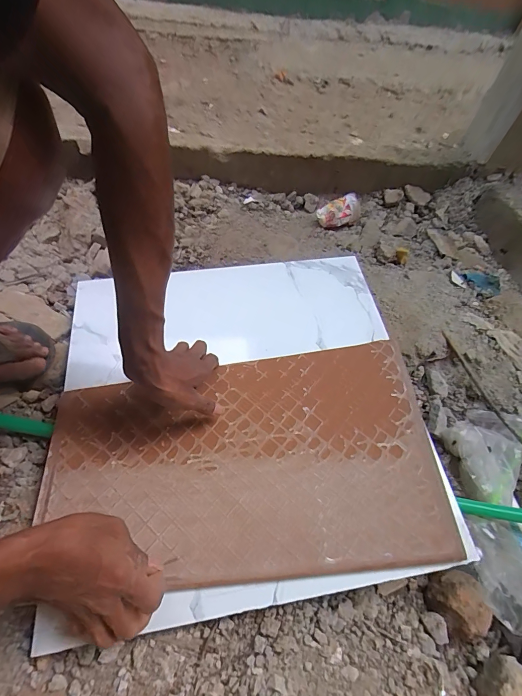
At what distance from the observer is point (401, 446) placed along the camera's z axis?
0.460 meters

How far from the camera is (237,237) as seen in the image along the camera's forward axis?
2.474ft

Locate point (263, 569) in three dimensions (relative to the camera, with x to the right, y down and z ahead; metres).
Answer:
(0.003, 0.246, 0.384)

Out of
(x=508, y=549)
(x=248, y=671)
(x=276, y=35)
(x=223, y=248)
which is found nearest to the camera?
(x=248, y=671)

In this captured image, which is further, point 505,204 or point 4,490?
point 505,204

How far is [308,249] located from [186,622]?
660mm

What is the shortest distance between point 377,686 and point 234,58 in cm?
219.9

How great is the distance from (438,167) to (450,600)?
0.884m

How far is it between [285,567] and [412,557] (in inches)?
5.73

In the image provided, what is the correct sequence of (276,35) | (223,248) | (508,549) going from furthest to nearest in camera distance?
(276,35) > (223,248) > (508,549)

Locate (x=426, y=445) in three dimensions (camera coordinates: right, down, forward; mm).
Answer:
(220, 130, 462)

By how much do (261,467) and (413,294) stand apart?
1.536 ft

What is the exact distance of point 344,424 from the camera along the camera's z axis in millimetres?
471

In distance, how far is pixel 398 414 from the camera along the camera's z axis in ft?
1.580

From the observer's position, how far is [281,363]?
515 millimetres

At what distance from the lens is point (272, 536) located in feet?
1.315

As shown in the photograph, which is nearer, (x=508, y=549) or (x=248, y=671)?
(x=248, y=671)

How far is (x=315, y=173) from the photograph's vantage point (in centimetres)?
83.9

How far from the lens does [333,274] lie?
620 millimetres

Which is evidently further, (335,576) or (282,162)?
(282,162)

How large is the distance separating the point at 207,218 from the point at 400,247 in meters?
0.442

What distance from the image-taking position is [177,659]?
0.370m

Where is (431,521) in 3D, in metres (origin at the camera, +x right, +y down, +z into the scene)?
(0.204, 0.207, 0.414)
